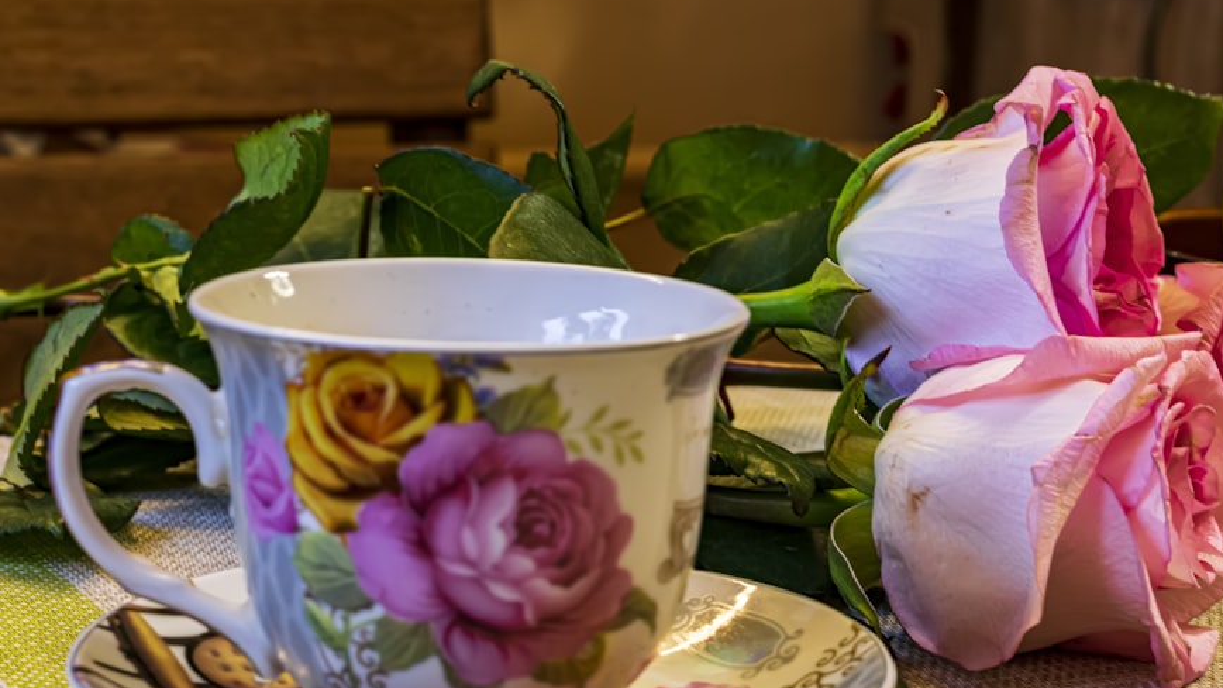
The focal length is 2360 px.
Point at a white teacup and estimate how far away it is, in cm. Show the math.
Location: (440, 489)
Endpoints: (51, 473), (699, 501)
Size in the image = √((699 - 51)² + (501 - 473)²) = 649 px
Real size ≈ 10.4 cm
Distance from the camera = focal length × real size / size in the image = 2360 × 10.4 / 649 = 37.8 cm
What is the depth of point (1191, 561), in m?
0.432
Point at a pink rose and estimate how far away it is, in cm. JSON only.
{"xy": [1070, 504], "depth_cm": 41.1}
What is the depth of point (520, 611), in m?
0.374
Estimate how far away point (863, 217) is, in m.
0.476
